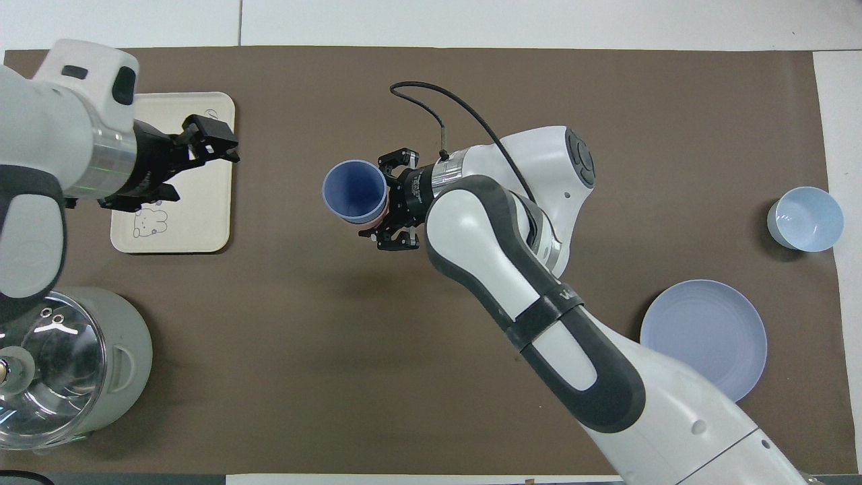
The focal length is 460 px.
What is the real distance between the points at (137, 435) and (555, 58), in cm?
103.3
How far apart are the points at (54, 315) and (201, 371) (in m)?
0.236
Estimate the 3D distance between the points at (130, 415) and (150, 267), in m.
0.262
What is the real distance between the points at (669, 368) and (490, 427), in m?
0.521
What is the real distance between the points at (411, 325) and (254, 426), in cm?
32.7
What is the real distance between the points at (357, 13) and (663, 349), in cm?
86.0
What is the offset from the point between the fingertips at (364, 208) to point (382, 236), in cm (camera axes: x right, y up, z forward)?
3.1, -4.3, -4.1
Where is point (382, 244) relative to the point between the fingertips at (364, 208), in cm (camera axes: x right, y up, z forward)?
3.3, -5.5, -5.2
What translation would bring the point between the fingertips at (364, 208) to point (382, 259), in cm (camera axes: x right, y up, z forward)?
1.2, -8.4, 14.0
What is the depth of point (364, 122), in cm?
88.6
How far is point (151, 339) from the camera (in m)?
0.815
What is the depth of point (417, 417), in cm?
82.1
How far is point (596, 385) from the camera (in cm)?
34.4
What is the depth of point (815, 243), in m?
0.844
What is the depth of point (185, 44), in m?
0.904
